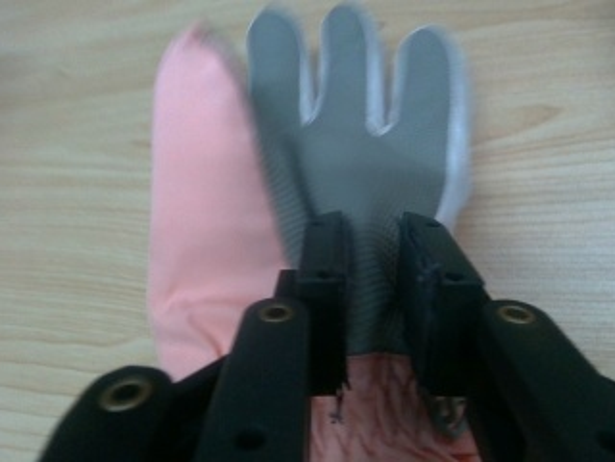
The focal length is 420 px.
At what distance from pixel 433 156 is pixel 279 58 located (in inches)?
2.99

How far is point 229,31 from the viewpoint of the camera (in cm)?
23.2

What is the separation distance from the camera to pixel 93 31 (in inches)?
10.71

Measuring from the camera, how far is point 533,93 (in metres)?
0.159

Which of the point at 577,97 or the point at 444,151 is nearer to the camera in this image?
the point at 444,151

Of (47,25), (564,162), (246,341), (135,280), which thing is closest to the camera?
(246,341)

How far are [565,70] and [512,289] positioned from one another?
9.6 cm

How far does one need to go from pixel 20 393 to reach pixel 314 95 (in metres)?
0.159

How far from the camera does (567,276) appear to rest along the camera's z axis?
0.126 m

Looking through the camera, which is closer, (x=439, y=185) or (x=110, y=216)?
(x=439, y=185)

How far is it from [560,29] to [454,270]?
15.4 centimetres

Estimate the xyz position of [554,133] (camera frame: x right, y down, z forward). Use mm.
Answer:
(91, -36, 149)

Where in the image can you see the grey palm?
[356,145]

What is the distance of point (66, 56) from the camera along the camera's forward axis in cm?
26.7

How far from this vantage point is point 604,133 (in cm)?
14.3

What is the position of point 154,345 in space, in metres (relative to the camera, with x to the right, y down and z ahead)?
(-0.056, 0.042, 0.158)

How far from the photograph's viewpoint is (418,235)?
0.090 m

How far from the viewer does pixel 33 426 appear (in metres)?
0.157
